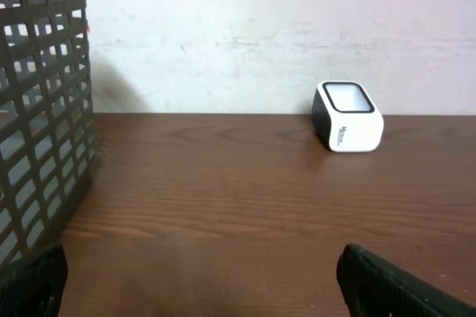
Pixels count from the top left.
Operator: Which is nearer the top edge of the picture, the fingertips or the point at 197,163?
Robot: The point at 197,163
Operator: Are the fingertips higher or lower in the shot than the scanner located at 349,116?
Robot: Lower
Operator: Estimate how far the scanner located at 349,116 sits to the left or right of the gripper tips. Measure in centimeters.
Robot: Right by 23.9 cm
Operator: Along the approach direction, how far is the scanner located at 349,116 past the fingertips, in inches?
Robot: 14.5 in
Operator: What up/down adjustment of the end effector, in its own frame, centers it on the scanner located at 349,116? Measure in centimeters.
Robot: Down by 6.7 cm
